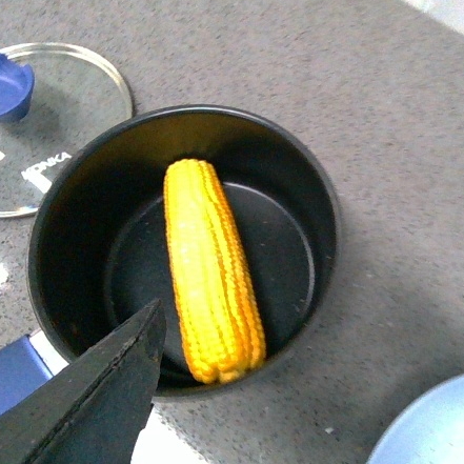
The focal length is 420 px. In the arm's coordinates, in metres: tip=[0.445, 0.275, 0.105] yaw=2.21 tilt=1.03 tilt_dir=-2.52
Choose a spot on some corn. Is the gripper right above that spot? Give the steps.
Corn: at (221, 324)
Going straight down, the gripper lands at: (295, 397)
Offset right in the image ≈ -0.045 m
Offset up in the image ≈ 0.032 m
Image right, in the arm's axes = (cos(yaw), sin(yaw)) = (cos(2.21), sin(2.21)) = (-0.597, 0.803)
Image up, in the arm's axes = (-sin(yaw), cos(yaw)) = (-0.803, -0.597)
Move = offset right × image right + offset up × image up = -0.045 × (-0.597, 0.803) + 0.032 × (-0.803, -0.597) = (0.001, -0.055) m
Target = tip + move = (0.445, 0.275) + (0.001, -0.055) = (0.446, 0.220) m
Length of the move = √(0.001² + (-0.055)²) = 0.055 m
Lined up (within 0.02 m)? 0.055 ≥ 0.02, so no
